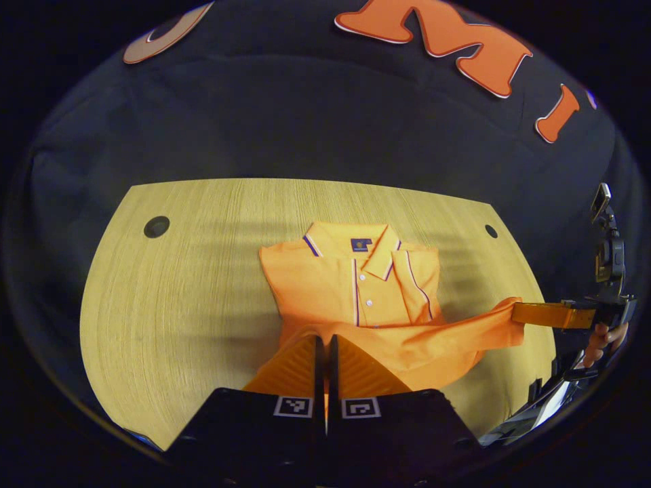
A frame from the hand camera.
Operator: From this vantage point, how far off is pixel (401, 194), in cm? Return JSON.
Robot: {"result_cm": 51.8}
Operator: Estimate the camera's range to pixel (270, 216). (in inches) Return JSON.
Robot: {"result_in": 15.7}
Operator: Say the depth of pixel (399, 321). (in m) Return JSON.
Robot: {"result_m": 0.302}
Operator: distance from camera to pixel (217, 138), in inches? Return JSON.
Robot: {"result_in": 12.5}
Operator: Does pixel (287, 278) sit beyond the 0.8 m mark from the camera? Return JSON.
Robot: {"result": false}
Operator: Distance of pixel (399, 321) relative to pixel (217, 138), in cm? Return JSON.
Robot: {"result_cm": 47.4}
